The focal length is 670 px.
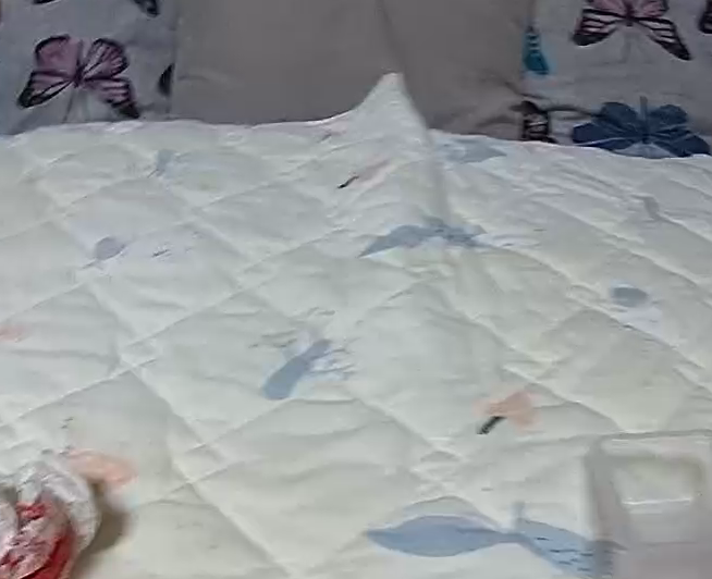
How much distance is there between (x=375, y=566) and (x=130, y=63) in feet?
3.421

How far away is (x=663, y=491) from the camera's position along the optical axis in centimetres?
25.2

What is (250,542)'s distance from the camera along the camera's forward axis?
0.225 metres

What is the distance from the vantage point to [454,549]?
0.225m

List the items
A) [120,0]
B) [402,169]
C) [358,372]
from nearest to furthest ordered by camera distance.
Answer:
[358,372] → [402,169] → [120,0]

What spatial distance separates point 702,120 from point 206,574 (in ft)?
3.842

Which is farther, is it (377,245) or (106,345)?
(377,245)

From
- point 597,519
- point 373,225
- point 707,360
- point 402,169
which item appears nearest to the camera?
point 597,519

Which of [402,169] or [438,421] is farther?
[402,169]

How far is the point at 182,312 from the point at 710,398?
0.270 metres

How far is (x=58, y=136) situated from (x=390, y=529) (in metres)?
0.444

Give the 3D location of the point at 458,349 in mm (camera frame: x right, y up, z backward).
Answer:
(48, -27, -311)

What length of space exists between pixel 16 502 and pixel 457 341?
20.7 cm

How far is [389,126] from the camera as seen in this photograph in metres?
0.470

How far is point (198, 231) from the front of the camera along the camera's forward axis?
0.390m

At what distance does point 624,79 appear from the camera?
1.057m

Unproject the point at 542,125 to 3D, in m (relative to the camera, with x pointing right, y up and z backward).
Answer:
(0.323, 0.286, -1.102)

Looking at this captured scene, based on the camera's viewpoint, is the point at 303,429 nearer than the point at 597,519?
No

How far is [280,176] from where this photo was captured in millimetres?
451

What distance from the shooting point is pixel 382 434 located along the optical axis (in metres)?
0.269

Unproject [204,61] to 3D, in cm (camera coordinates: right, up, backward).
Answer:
(-24.1, 39.2, -106.9)

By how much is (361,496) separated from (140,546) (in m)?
0.084

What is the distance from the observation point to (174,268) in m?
0.360
